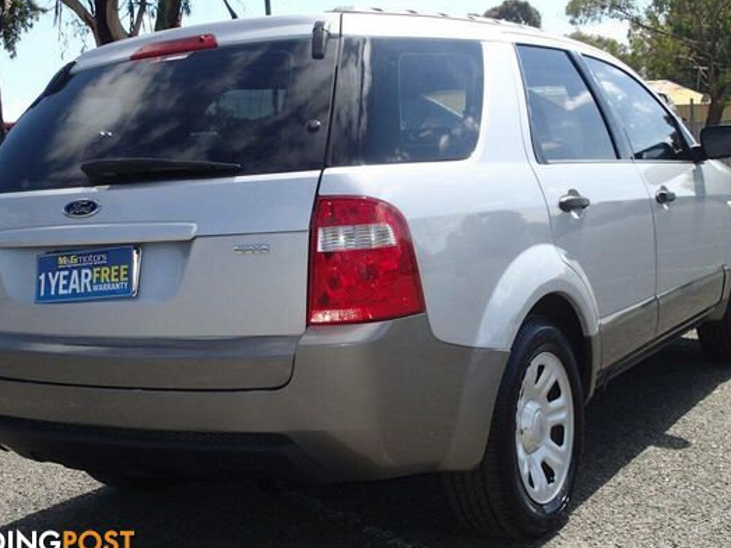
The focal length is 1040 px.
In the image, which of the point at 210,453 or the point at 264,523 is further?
the point at 264,523

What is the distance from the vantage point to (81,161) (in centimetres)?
345

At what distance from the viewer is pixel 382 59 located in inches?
133

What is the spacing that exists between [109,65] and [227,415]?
57.2 inches

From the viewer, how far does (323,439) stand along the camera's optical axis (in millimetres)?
3006

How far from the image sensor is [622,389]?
231 inches

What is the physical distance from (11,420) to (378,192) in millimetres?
1446

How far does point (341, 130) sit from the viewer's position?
10.3ft

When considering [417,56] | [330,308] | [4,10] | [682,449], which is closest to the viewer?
[330,308]

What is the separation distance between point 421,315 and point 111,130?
123cm

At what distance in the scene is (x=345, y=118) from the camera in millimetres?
3162

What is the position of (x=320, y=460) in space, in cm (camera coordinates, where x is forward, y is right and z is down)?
(305, -13, 55)

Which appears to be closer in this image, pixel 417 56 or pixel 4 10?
pixel 417 56

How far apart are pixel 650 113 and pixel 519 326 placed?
7.63 feet

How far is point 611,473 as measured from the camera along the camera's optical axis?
4388 mm

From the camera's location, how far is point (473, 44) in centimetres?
386

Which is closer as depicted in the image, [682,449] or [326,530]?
[326,530]

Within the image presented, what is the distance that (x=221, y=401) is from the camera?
119 inches

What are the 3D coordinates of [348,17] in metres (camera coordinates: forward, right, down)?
(3.44, -0.06, -0.85)

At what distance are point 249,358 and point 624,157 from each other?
94.2 inches

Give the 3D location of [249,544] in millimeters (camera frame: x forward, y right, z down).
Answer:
(3809, -426, 992)

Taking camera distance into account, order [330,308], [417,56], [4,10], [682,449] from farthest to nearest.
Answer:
[4,10], [682,449], [417,56], [330,308]

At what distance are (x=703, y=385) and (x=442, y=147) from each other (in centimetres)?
308
